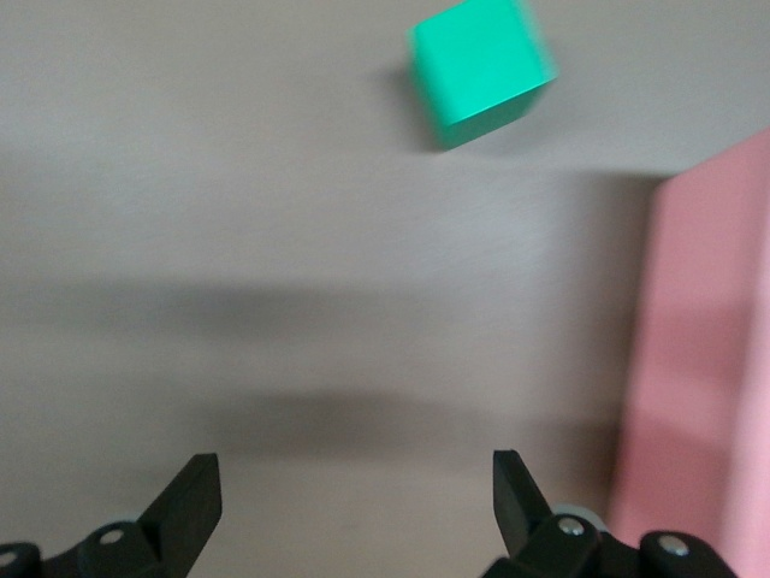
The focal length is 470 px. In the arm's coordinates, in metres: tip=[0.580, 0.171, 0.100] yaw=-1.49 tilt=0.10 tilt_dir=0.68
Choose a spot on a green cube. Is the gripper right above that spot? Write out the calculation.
Green cube: pixel (483, 63)
Where the gripper would land: (377, 390)
Gap right in the picture ≈ 0.052 m
Gap up in the picture ≈ 0.160 m
Picture right, in the arm's axes = (cos(yaw), sin(yaw)) = (cos(-1.49), sin(-1.49)) = (0.081, -0.997)
Picture up, in the arm's axes = (-sin(yaw), cos(yaw)) = (0.997, 0.081)
Move = gap right * picture right + gap up * picture up = 0.052 * (0.081, -0.997) + 0.160 * (0.997, 0.081) = (0.164, -0.039) m
New position = tip + move = (0.580, 0.171) + (0.164, -0.039) = (0.744, 0.132) m
Length of the move = sqrt(0.164^2 + (-0.039)^2) = 0.169 m
Lined up (within 0.02 m)? 0.169 >= 0.02, so no
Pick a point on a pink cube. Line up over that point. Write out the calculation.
Pink cube: pixel (693, 460)
Where the gripper would land: (377, 390)
Gap right in the picture ≈ 0.136 m
Gap up in the picture ≈ -0.013 m
Picture right, in the arm's axes = (cos(yaw), sin(yaw)) = (cos(-1.49), sin(-1.49)) = (0.081, -0.997)
Picture up, in the arm's axes = (-sin(yaw), cos(yaw)) = (0.997, 0.081)
Move = gap right * picture right + gap up * picture up = 0.136 * (0.081, -0.997) + (-0.013) * (0.997, 0.081) = (-0.002, -0.137) m
New position = tip + move = (0.580, 0.171) + (-0.002, -0.137) = (0.578, 0.034) m
Length of the move = sqrt((-0.002)^2 + (-0.137)^2) = 0.137 m
Already lined up (within 0.02 m)? 0.137 >= 0.02, so no
